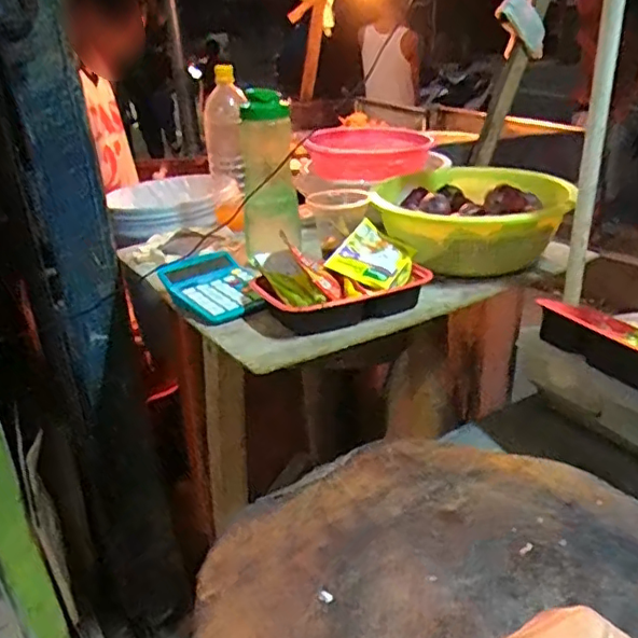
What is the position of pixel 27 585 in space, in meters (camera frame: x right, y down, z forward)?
(-0.519, 0.475, 1.117)

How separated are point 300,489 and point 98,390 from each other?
0.739 metres

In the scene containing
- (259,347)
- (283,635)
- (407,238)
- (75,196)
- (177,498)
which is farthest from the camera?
(177,498)

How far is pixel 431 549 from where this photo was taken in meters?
0.518

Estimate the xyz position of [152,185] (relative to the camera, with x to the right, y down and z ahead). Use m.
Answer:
(-0.368, -0.294, 1.387)

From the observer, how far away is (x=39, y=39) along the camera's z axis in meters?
0.923

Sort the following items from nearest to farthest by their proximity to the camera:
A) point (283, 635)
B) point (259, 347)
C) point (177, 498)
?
point (283, 635) < point (259, 347) < point (177, 498)

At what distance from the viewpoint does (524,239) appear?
2.770 ft

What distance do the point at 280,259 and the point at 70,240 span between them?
40.5 cm

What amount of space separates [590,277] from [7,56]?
153.2cm

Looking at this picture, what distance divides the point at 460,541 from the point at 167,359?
113.5 cm

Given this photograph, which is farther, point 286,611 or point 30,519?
point 30,519

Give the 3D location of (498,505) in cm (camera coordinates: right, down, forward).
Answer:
(16.1, 16.8, 56.3)

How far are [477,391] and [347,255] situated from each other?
104.7 cm

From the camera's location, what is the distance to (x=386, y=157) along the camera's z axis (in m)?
1.107

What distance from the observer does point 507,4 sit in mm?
1228

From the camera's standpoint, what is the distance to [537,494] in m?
0.573

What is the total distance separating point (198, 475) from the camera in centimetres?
131.2

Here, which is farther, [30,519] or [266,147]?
[30,519]

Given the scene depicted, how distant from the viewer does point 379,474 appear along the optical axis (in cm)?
59.2

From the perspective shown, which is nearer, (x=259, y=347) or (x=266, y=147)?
(x=259, y=347)

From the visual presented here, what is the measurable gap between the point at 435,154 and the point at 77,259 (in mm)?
646

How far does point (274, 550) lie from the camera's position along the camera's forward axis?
20.20 inches
